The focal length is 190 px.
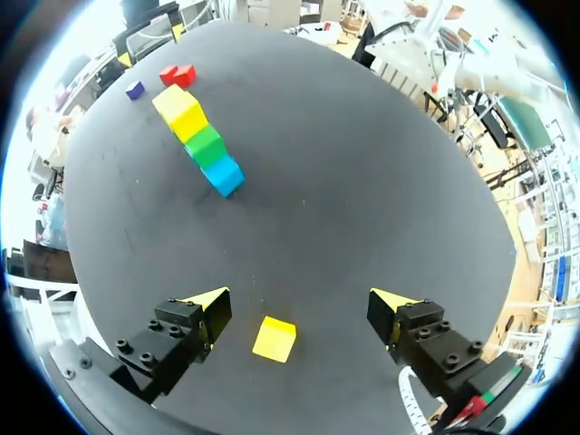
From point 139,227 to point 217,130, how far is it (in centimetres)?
16.5

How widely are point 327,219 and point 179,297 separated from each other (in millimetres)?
184

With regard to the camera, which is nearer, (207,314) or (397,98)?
(207,314)

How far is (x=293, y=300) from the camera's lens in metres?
0.177

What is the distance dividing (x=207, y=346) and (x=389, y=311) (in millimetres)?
90

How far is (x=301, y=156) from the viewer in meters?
0.213

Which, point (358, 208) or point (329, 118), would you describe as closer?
point (358, 208)

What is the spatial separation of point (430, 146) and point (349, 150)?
15.7cm

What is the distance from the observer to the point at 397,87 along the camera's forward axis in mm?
466

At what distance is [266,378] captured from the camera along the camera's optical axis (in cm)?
15.3

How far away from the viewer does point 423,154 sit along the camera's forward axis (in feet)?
0.759

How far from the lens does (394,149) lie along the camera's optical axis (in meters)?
0.228

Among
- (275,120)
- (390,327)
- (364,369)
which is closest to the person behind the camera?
(390,327)

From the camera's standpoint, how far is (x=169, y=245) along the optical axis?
0.180m

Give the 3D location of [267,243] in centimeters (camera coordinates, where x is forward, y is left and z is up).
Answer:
(18.9, 3.1, -2.2)

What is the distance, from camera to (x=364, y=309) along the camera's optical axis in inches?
7.02

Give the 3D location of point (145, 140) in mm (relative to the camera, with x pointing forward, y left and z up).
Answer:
(209, 243, 128)

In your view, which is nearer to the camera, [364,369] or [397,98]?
[364,369]

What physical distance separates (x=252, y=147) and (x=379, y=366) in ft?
0.998

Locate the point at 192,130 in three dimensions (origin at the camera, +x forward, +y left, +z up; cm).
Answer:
(13.8, 9.5, 8.1)

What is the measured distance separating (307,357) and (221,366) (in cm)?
9.7

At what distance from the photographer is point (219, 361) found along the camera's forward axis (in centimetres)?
15.4

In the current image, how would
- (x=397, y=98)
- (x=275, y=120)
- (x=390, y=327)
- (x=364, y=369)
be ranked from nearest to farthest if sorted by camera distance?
(x=390, y=327)
(x=364, y=369)
(x=275, y=120)
(x=397, y=98)
